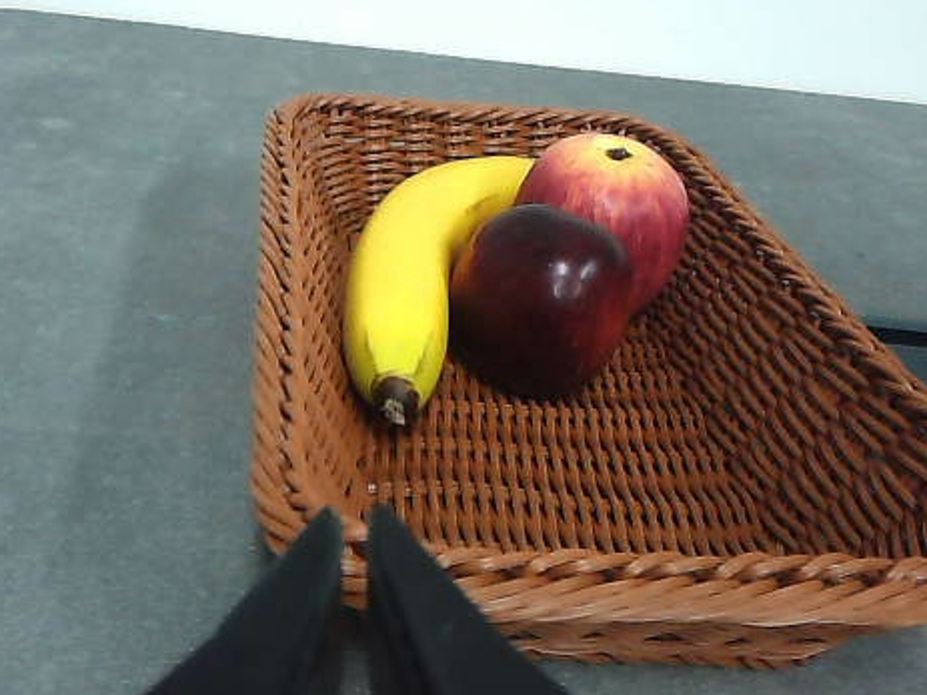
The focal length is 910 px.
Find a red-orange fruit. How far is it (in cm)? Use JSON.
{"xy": [613, 193], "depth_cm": 33.9}
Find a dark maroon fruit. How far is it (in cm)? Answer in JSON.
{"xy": [541, 293], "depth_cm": 30.2}
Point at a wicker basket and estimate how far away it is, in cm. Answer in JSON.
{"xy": [641, 585], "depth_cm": 19.7}
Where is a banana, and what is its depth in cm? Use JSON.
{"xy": [413, 277], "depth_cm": 31.5}
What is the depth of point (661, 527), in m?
0.287
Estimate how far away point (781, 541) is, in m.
0.280
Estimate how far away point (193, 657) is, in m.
0.085
